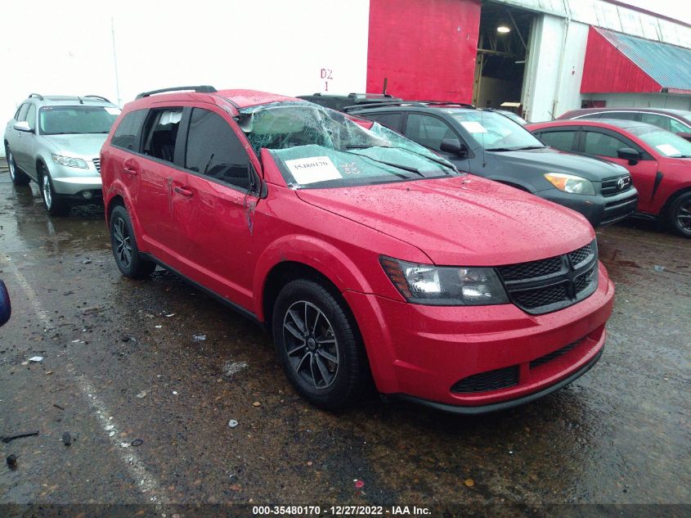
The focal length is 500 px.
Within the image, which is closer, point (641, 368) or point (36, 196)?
point (641, 368)

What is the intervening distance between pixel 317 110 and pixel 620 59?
77.0ft

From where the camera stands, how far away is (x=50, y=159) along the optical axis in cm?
742

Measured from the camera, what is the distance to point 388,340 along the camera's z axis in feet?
7.81

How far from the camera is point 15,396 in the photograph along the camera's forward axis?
9.93 feet

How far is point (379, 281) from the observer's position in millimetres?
2381

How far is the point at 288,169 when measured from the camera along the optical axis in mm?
3078

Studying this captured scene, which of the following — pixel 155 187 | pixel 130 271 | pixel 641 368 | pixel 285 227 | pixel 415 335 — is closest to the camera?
pixel 415 335

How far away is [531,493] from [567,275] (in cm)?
107

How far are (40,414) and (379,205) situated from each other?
2.25 metres

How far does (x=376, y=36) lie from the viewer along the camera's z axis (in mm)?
17750

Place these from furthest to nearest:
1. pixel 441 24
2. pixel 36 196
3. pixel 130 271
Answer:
pixel 441 24
pixel 36 196
pixel 130 271

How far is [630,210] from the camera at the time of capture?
245 inches

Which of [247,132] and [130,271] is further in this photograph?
[130,271]

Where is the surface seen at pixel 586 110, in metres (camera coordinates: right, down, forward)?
(5.28, -3.25, 11.01)

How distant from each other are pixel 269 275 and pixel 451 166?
5.65ft

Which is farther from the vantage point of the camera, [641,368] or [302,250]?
[641,368]

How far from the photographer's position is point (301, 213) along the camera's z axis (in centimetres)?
279

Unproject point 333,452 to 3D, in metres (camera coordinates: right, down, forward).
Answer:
(-0.06, 0.99, 2.56)

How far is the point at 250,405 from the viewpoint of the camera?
9.73 ft

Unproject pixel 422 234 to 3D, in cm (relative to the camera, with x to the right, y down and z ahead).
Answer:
(37, -12, 244)

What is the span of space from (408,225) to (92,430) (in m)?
2.01

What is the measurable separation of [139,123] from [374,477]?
371 cm
